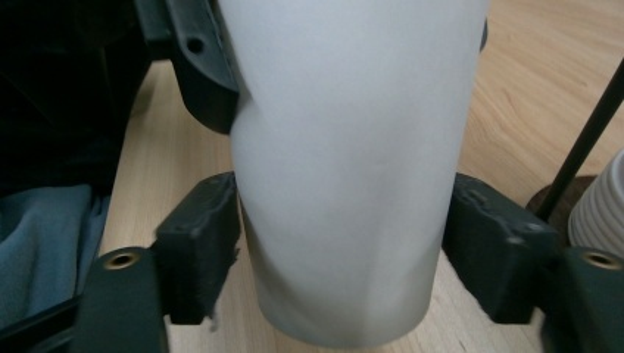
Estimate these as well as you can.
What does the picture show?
A white cup between the dark jaws of a gripper, above a light wooden surface.
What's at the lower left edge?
Blue-grey fabric
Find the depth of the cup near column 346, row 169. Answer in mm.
62 mm
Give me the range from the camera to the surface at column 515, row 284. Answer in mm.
66 mm
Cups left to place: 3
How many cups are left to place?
3 cups
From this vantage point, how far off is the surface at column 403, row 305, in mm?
80 mm
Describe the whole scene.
A plain white cup sits between black gripper fingers over a light wood-grain table. At the right edge there is a ribbed white stack beside a thin dark rod on a brown base. On the left are blue-grey fabric and a dark area.
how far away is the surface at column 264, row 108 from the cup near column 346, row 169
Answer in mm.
20 mm
